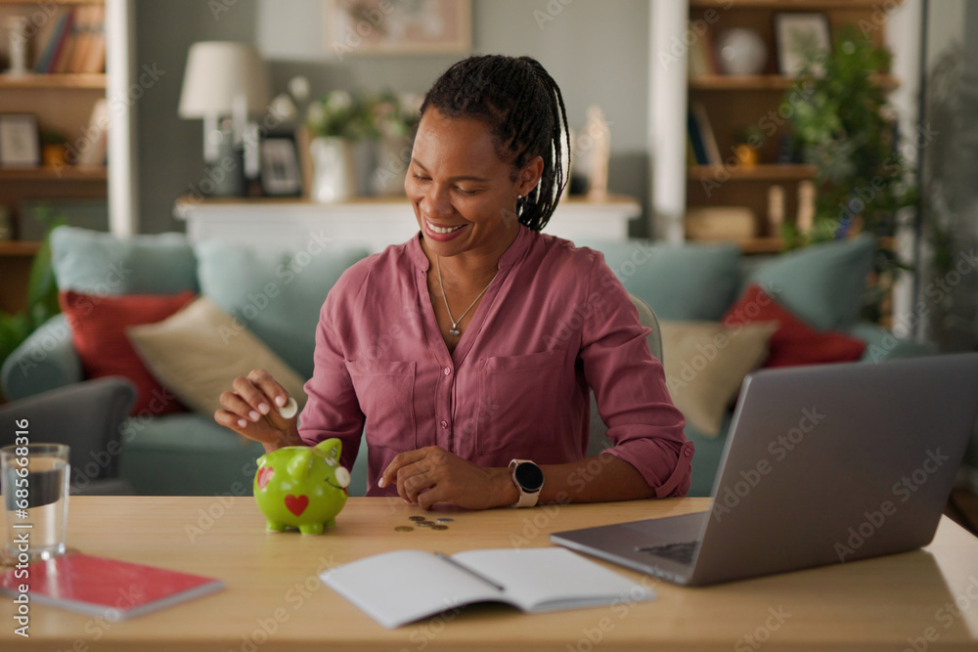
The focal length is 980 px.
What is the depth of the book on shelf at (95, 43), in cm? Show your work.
Opposite edges: (103, 7), (91, 73)
Real size ≈ 29.4 cm
Size in pixels = sqrt((103 - 91)^2 + (73 - 7)^2) = 67 px
Depth = focal length * real size / size in pixels = 980 * 29.4 / 67 = 430.0 cm
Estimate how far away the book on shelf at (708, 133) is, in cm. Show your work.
Opposite edges: (695, 101), (716, 165)
Real size ≈ 30.6 cm
Size in pixels = sqrt((716 - 695)^2 + (165 - 101)^2) = 67 px
Depth = focal length * real size / size in pixels = 980 * 30.6 / 67 = 447.6 cm
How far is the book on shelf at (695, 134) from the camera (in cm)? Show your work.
Opposite edges: (689, 108), (705, 165)
Real size ≈ 26.8 cm
Size in pixels = sqrt((705 - 689)^2 + (165 - 108)^2) = 59 px
Depth = focal length * real size / size in pixels = 980 * 26.8 / 59 = 445.2 cm
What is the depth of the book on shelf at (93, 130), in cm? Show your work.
Opposite edges: (104, 98), (88, 167)
Real size ≈ 31.4 cm
Size in pixels = sqrt((104 - 88)^2 + (167 - 98)^2) = 71 px
Depth = focal length * real size / size in pixels = 980 * 31.4 / 71 = 433.4 cm
